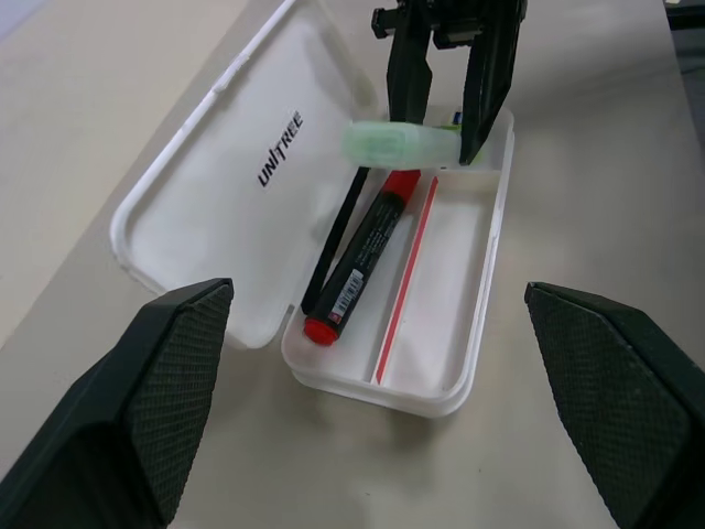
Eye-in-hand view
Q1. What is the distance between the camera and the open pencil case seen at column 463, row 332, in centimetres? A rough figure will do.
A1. I'd estimate 20 centimetres.

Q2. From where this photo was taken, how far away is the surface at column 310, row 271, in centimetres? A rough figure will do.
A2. Close to 23 centimetres.

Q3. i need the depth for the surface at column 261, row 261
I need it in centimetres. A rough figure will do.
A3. 21 centimetres.

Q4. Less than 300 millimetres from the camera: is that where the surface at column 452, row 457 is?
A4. yes

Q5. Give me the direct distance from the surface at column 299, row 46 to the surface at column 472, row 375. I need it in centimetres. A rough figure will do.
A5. They're about 19 centimetres apart.

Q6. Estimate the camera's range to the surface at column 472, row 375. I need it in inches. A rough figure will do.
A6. 7 inches or so.

